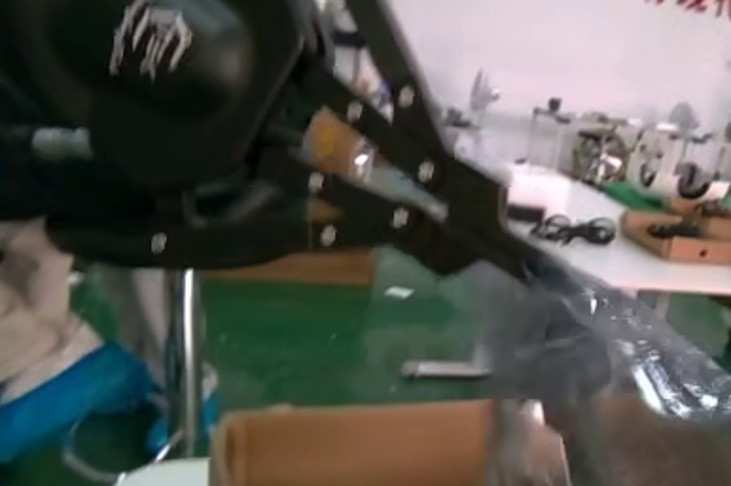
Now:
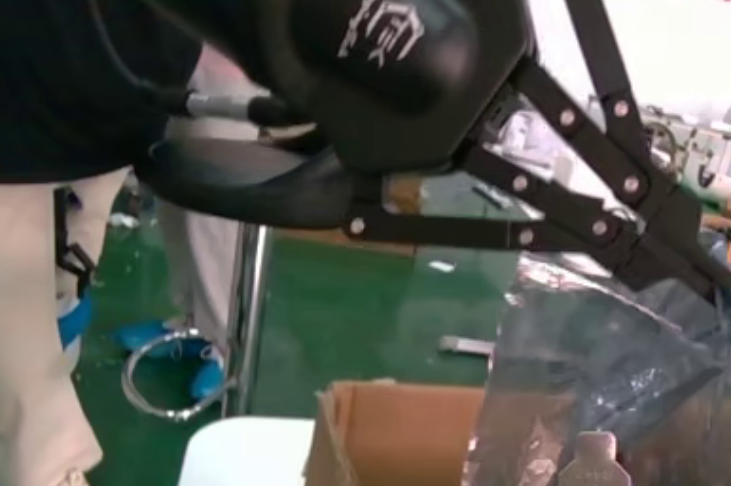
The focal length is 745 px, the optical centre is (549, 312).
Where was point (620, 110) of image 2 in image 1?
[404, 98]
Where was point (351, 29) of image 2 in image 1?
[117, 41]
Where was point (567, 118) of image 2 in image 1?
[354, 112]
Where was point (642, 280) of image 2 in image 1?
[448, 266]
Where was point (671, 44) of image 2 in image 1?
[610, 50]
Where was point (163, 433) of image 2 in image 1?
out of view
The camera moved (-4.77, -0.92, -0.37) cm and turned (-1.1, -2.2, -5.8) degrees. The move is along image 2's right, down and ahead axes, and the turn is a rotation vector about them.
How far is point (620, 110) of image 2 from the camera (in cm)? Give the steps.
Match in image 1: (404, 98)
Lens distortion: small
Corrected for the turn = (404, 98) rotated by (1.1, 2.2, 5.8) degrees = (456, 72)
Shift in x = 456 − 620 = -164 px
Pixels from centre = 456 − 549 = -93 px
Depth = (focal length × move right − pixels from centre × move ahead) ÷ shift = (745 × (-4.77) − (-93) × (-0.37)) ÷ (-164) = (-3553.65 − 34.41) ÷ (-164) = -3588.06 ÷ (-164) = 21.9 cm
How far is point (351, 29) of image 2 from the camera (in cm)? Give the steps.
Match in image 1: (117, 41)
Lens distortion: small
Corrected for the turn = (117, 41) rotated by (1.1, 2.2, 5.8) degrees = (181, -10)
Shift in x = 181 − 351 = -170 px
Pixels from centre = 181 − 549 = -368 px
Depth = (focal length × move right − pixels from centre × move ahead) ÷ shift = (745 × (-4.77) − (-368) × (-0.37)) ÷ (-170) = (-3553.65 − 136.16) ÷ (-170) = -3689.81 ÷ (-170) = 21.7 cm
